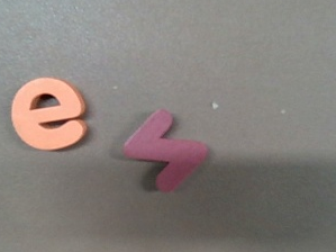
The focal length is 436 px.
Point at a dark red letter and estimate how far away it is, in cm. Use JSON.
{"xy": [165, 150], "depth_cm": 15.4}
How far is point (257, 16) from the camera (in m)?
0.156
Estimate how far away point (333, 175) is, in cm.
16.2
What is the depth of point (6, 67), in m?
0.159
